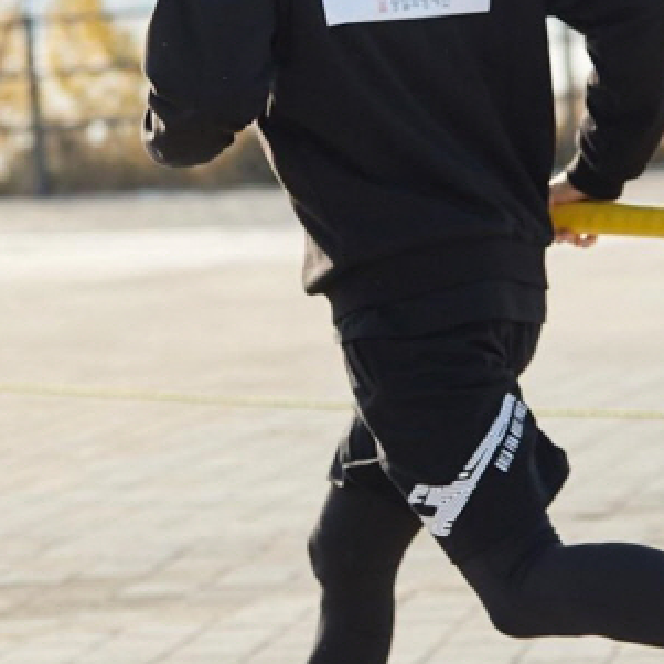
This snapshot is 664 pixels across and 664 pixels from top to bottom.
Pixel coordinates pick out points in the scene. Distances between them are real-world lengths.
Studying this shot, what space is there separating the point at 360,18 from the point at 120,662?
4766 millimetres

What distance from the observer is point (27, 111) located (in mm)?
50412

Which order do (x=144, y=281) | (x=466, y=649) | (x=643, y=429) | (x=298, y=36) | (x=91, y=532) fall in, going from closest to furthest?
(x=298, y=36) < (x=466, y=649) < (x=91, y=532) < (x=643, y=429) < (x=144, y=281)

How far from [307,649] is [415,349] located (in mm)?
4702

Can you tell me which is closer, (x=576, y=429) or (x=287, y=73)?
(x=287, y=73)

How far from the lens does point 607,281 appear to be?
95.0ft

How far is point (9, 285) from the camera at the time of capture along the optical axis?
3145 centimetres

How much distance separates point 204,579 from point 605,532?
1.45 meters

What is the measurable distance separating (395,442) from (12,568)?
707cm

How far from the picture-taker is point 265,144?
25.1 feet

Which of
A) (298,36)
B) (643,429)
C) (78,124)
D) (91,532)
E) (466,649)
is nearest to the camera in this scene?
(298,36)

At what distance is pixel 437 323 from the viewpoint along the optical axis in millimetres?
7349

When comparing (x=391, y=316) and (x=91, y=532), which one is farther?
(x=91, y=532)

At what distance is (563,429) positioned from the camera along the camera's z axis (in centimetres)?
1873

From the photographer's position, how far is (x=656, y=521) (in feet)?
48.8

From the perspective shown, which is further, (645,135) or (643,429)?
(643,429)

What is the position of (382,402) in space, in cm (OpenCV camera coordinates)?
(7, 10, 741)

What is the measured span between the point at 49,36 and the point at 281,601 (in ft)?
124

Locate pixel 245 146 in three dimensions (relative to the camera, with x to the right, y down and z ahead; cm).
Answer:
(-79, -170, 4675)

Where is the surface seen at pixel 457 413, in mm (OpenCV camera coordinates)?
(181, 117, 7316)

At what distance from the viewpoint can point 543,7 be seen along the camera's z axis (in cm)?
761

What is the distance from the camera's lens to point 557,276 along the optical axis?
96.9 feet

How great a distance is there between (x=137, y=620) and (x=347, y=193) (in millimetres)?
5479
